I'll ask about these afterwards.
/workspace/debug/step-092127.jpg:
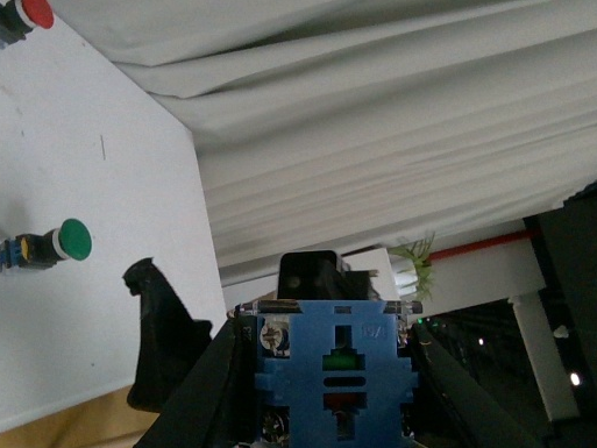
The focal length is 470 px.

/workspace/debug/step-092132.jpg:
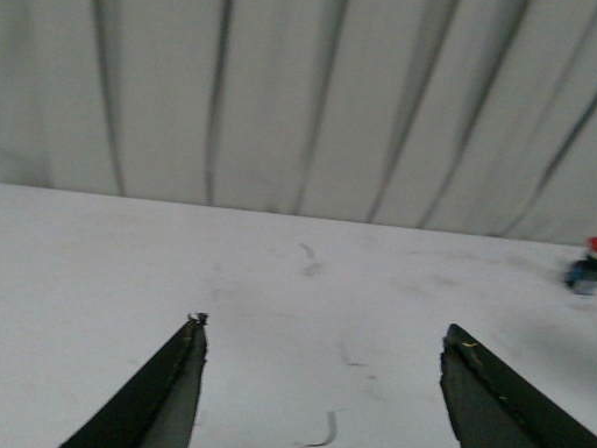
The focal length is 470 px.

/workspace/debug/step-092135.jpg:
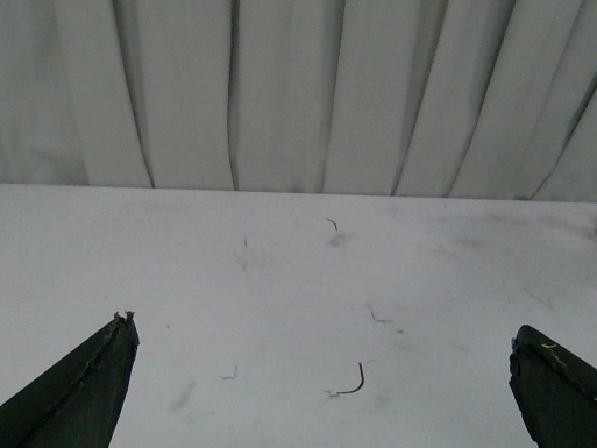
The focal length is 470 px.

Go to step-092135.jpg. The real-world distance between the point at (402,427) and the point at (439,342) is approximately 112 mm.
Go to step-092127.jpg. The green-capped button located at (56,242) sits 385 mm from the camera.
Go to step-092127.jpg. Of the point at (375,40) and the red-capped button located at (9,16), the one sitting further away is the point at (375,40).
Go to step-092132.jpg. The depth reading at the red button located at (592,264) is 626 mm.
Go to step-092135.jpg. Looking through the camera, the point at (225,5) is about 535 mm away.
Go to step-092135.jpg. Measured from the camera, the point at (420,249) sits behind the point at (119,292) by 105 mm.
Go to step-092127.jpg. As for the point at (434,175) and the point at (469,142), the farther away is the point at (434,175).
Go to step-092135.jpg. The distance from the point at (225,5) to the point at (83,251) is 339 mm.
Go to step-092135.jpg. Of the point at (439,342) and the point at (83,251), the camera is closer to the point at (439,342).
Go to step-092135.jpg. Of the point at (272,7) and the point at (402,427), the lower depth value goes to the point at (402,427).
